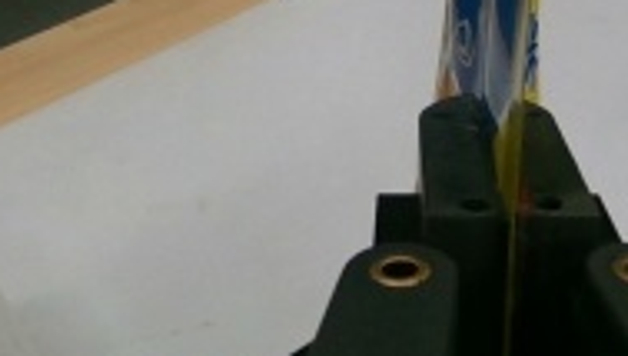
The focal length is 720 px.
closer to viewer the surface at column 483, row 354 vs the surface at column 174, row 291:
surface at column 483, row 354
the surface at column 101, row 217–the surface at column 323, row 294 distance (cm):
12
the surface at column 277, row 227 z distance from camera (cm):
37
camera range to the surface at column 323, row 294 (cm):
35
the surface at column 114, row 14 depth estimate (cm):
52
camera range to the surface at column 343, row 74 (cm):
45
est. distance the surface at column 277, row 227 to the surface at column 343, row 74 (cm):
12
